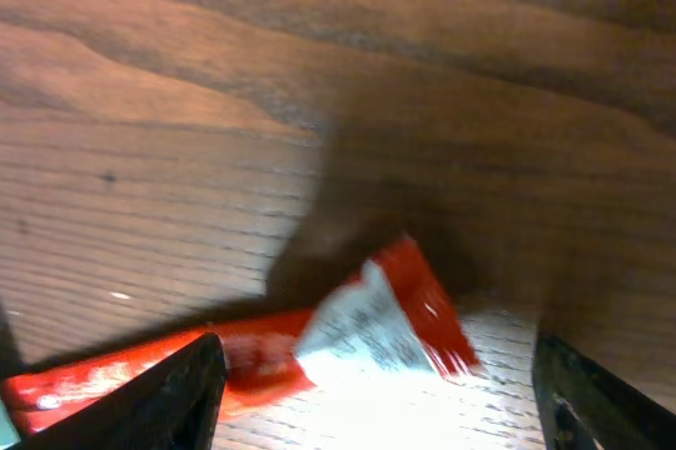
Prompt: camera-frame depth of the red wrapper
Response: roughly 3.4 inches

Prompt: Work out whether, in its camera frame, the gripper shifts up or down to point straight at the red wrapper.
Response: up

